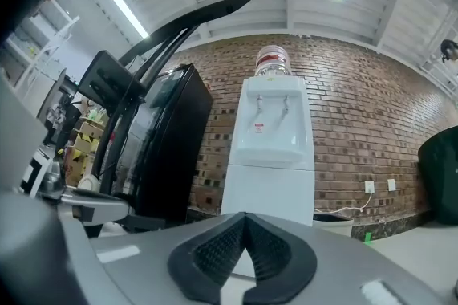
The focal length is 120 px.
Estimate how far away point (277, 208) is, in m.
0.342
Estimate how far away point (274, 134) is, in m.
0.449
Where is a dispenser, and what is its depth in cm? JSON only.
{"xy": [271, 152], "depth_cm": 37.9}
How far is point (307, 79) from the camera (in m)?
0.924
